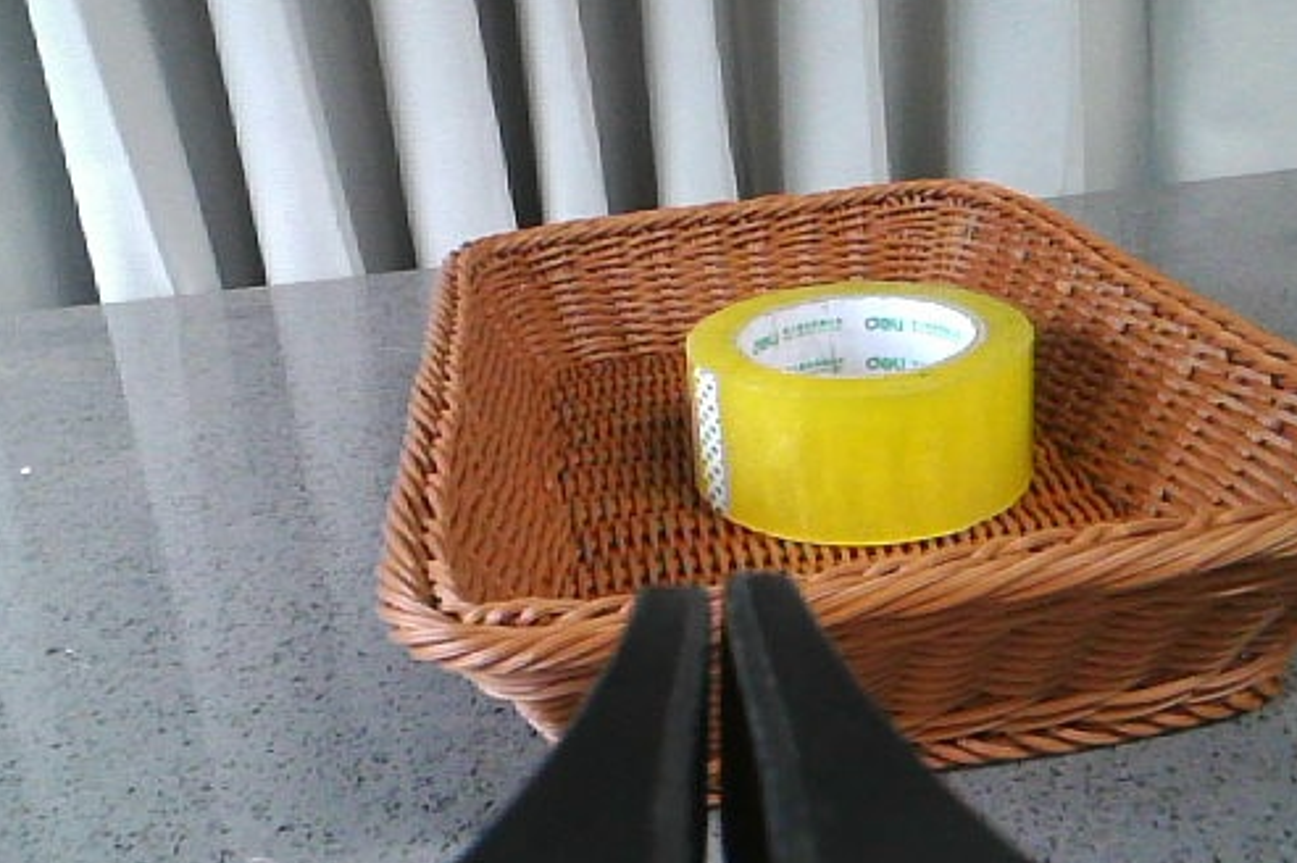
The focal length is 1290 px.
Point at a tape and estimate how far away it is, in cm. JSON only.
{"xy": [861, 411], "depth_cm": 36.4}
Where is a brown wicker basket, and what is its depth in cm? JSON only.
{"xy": [1224, 480], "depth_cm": 35.4}
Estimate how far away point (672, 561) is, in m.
0.38
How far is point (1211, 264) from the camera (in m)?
0.65
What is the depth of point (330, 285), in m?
0.72
